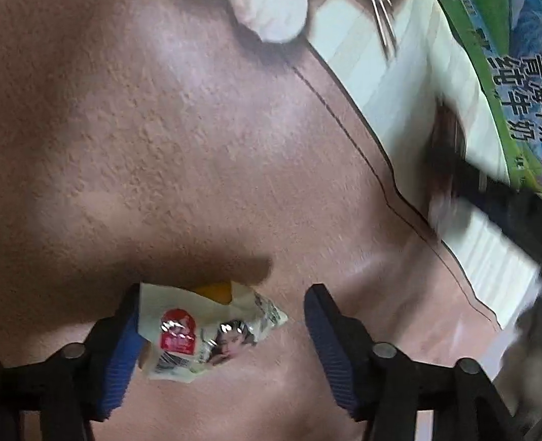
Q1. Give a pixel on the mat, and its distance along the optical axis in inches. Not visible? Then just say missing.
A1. (21, 116), 3 inches

